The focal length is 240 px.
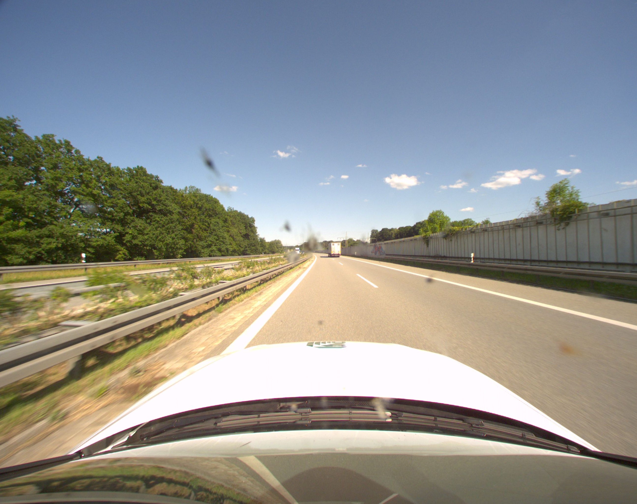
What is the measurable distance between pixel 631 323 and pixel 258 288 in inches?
392

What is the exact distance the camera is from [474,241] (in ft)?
56.3

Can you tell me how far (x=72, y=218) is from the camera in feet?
116

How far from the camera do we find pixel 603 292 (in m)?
7.59

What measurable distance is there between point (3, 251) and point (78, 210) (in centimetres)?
1384

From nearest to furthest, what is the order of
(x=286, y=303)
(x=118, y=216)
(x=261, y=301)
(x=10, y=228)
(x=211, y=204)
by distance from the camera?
(x=286, y=303) → (x=261, y=301) → (x=10, y=228) → (x=118, y=216) → (x=211, y=204)

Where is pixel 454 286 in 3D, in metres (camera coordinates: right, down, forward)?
(5.30, 1.43, 9.62)

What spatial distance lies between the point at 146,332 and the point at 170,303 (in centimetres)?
80

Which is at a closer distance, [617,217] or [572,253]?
[617,217]

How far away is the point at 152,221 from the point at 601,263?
6244 centimetres

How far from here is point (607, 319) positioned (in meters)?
5.06

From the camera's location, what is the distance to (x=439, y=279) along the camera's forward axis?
461 inches

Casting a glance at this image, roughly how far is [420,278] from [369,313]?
795 cm

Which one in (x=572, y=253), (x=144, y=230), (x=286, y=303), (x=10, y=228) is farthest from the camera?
(x=144, y=230)

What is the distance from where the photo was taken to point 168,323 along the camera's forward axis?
4.62 metres

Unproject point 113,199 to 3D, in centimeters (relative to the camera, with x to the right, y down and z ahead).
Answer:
(-3774, -914, 4298)

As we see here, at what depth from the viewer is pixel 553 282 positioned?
9457 millimetres

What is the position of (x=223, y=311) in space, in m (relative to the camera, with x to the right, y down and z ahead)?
(-2.57, 1.55, 6.17)

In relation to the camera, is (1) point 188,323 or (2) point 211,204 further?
(2) point 211,204

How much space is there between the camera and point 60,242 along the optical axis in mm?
31331

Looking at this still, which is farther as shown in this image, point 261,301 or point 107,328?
point 261,301

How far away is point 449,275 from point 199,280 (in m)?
12.8

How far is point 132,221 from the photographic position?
4525cm
